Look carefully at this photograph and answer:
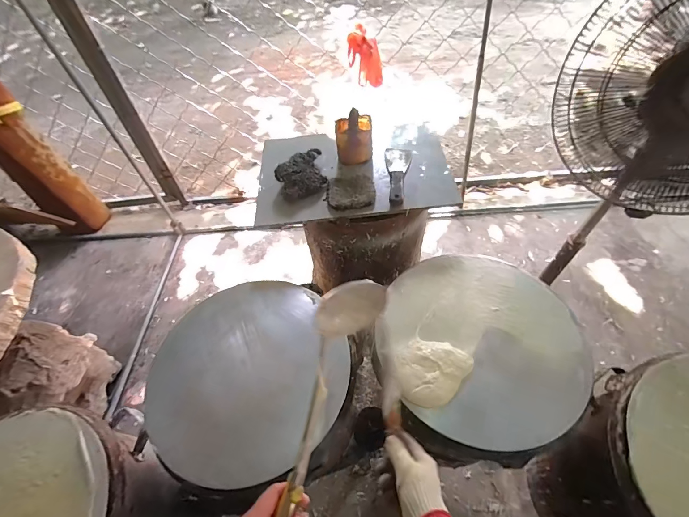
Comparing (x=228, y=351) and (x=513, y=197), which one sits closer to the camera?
(x=228, y=351)

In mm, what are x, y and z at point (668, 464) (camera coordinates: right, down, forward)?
(498, 317, 503)

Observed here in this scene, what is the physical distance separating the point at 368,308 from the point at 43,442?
2.133 ft

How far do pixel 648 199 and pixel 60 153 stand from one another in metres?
2.90

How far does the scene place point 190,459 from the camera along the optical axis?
564 millimetres

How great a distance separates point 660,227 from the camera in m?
1.72

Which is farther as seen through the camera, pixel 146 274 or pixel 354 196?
pixel 146 274

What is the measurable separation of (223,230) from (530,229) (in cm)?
175.2

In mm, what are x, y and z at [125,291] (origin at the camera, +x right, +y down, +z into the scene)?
(-1188, 181, 1775)

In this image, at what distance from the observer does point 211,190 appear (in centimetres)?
235.3

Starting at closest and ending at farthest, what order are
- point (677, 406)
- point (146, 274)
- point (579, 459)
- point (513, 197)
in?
point (677, 406)
point (579, 459)
point (146, 274)
point (513, 197)

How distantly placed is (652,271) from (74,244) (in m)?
3.28

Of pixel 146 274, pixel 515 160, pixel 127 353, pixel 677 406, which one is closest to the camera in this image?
pixel 677 406

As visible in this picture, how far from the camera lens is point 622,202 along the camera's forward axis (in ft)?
2.92

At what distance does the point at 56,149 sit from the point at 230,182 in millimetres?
1021

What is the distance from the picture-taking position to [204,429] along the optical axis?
59.1 centimetres

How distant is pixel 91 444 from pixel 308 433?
481mm

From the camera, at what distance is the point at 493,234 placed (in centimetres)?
182.0

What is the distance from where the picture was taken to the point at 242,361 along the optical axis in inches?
25.54

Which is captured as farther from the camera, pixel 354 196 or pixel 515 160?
pixel 515 160

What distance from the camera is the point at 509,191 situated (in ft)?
6.92

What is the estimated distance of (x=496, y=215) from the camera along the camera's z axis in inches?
76.43

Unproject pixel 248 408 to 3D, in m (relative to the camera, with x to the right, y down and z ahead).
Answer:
(-0.176, 0.275, 0.599)
